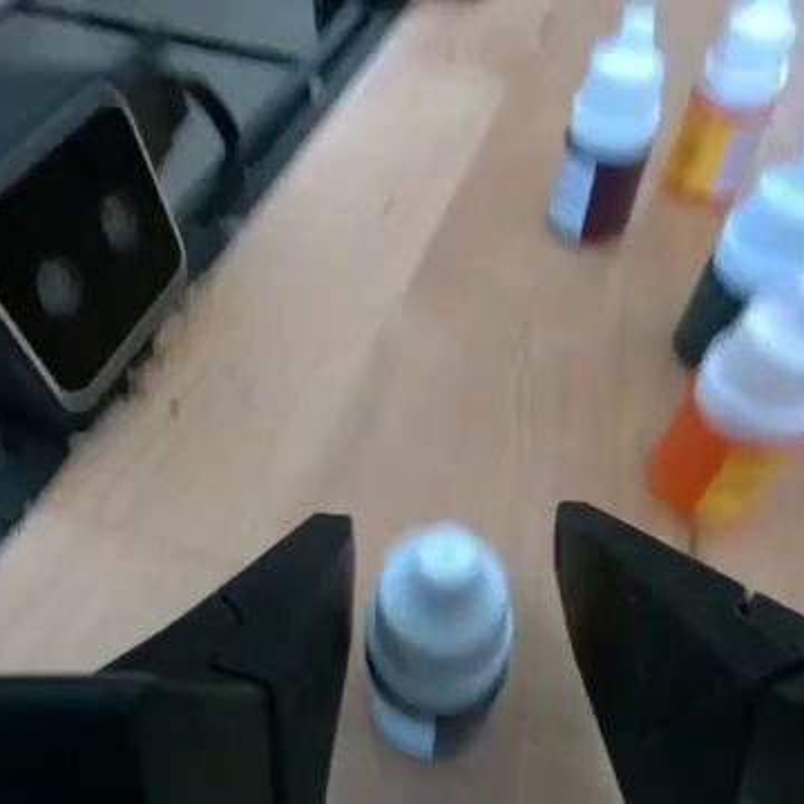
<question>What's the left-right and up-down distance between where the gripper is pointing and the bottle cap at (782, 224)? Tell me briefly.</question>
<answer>Shift it 53 millimetres to the right and 42 millimetres up.</answer>
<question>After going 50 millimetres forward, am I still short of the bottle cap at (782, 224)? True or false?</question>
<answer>false</answer>
